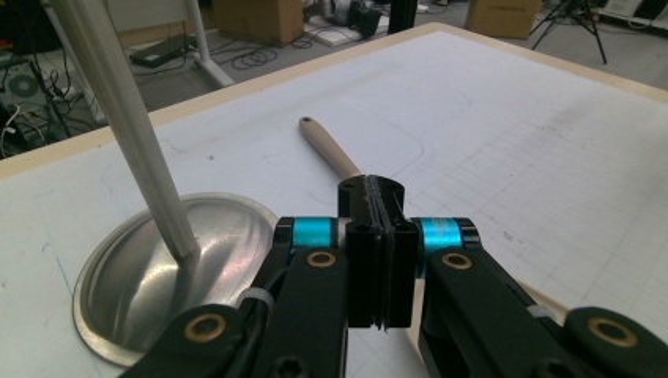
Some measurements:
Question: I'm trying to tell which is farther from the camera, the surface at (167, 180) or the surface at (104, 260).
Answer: the surface at (104, 260)

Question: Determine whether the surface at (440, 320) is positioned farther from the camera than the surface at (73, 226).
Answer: no

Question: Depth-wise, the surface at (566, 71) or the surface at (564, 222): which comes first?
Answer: the surface at (564, 222)

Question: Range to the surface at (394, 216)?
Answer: roughly 8.7 cm

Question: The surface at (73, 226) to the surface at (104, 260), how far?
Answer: roughly 6.0 cm

